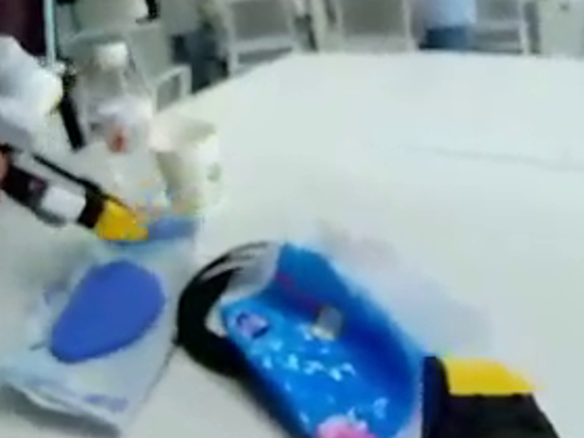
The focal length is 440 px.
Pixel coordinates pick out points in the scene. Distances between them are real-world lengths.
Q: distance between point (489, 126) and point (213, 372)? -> About 47.8 cm.
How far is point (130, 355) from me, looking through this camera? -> It's about 26.5 cm away.
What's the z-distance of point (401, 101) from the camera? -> It's roughly 68.5 cm from the lens.
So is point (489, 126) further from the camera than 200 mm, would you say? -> yes
